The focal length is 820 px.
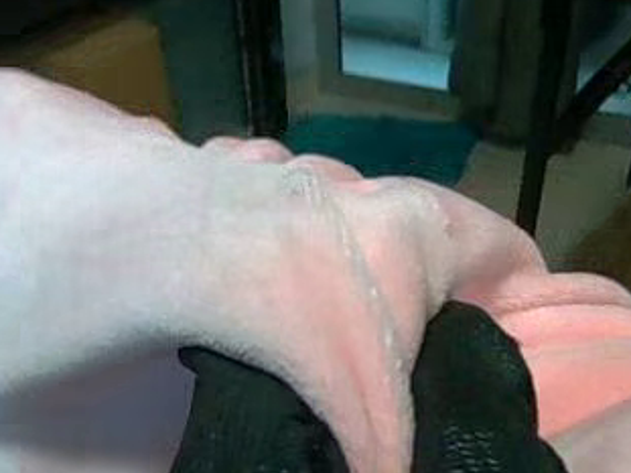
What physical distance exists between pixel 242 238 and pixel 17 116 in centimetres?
8.1

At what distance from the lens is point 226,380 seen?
0.227ft

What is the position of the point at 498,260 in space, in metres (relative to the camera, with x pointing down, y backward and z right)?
(0.004, -0.127, 0.028)

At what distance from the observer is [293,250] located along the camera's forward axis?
7.6 cm

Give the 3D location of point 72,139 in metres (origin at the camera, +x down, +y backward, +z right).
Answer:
(-0.015, -0.124, -0.037)

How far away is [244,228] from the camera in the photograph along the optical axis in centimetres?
8.0

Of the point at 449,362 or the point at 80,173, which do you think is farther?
the point at 80,173

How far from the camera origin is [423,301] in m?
0.08

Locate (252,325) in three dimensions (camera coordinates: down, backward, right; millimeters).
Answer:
(8, -71, -5)

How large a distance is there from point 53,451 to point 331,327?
0.05m

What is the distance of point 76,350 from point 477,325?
0.04 m

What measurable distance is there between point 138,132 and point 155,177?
24mm

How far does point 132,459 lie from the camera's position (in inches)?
3.97

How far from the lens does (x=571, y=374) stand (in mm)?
118

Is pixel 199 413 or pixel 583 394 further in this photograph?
pixel 583 394

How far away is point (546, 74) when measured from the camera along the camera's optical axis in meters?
0.93

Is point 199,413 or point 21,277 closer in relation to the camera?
point 199,413

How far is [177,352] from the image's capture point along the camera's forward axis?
0.08m

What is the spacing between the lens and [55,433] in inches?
4.05

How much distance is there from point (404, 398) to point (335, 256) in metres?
0.01
